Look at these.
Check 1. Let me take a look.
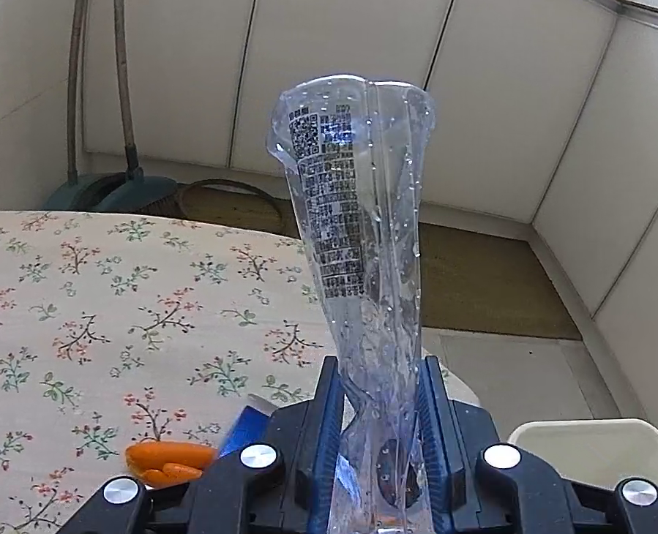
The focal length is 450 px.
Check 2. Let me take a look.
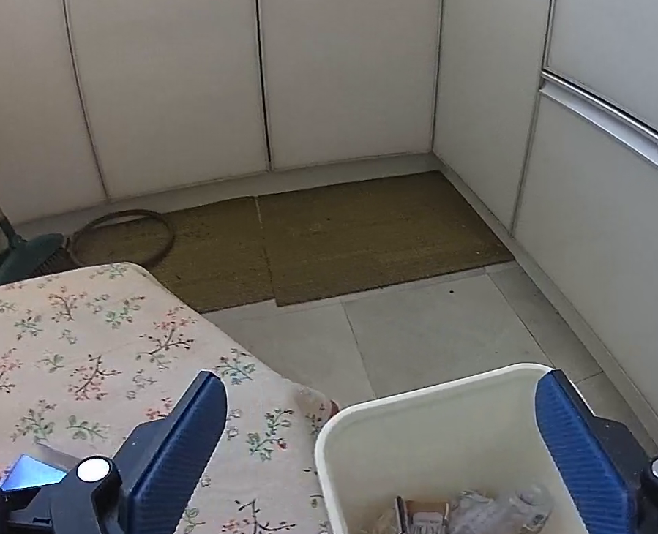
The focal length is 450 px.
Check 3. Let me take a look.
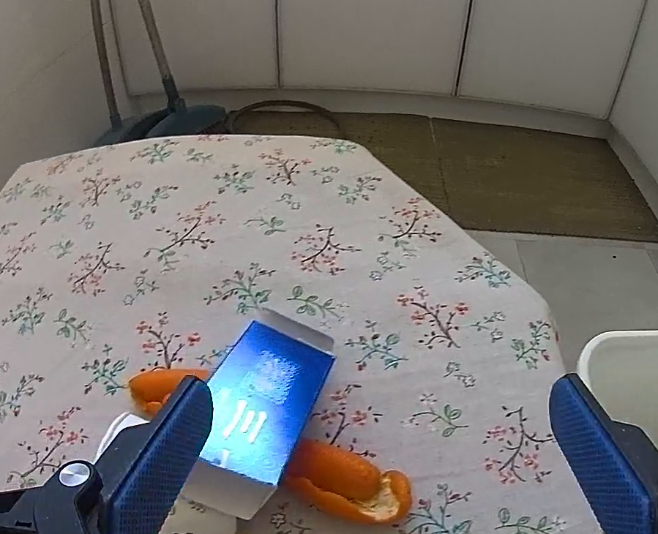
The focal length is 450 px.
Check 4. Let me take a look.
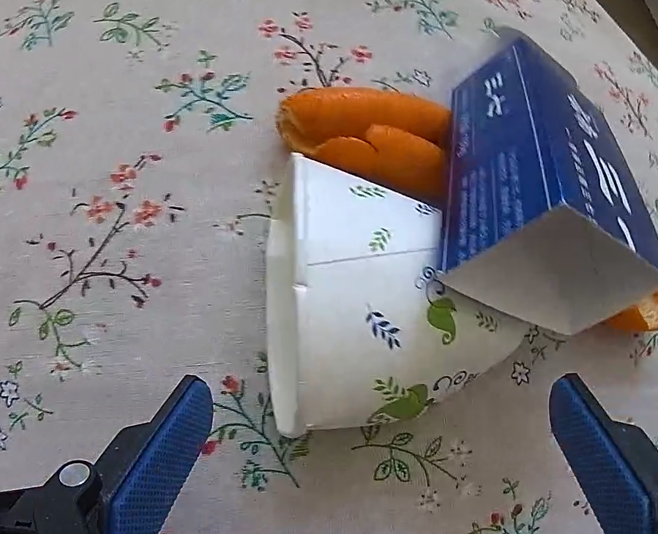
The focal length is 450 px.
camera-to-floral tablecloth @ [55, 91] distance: 15.9 centimetres
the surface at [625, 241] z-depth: 10.0 centimetres
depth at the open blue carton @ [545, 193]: 10.0 centimetres
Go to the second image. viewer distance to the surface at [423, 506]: 44.8 centimetres
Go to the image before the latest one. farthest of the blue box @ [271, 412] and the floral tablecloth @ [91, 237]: the floral tablecloth
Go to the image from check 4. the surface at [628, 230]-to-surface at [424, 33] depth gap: 9.9 centimetres
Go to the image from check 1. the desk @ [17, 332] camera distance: 35.0 centimetres
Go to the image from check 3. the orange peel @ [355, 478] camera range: 23.1 centimetres
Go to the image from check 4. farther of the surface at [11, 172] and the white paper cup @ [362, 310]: the surface at [11, 172]
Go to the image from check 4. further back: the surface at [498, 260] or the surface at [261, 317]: the surface at [261, 317]
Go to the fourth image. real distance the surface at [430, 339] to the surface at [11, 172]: 17.0 centimetres
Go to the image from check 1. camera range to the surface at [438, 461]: 7.4 centimetres
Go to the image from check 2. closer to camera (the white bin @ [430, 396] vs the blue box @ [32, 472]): the blue box
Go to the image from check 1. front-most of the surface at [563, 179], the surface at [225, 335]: the surface at [225, 335]
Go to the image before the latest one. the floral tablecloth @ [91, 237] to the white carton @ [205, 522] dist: 27.9 centimetres
